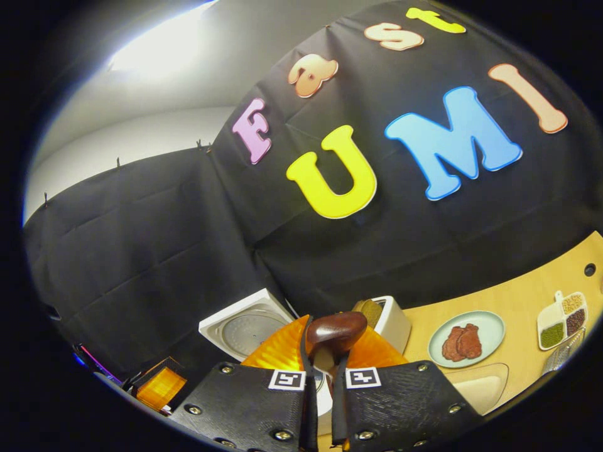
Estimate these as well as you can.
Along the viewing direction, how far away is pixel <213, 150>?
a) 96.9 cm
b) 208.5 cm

a

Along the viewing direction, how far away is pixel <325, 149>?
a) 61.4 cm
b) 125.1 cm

a

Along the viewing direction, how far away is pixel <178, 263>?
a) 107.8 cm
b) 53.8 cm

a

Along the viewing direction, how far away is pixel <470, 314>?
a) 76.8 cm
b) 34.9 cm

b

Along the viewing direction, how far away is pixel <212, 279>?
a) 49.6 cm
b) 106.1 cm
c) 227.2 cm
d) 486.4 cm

b

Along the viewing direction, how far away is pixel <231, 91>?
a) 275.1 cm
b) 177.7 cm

b

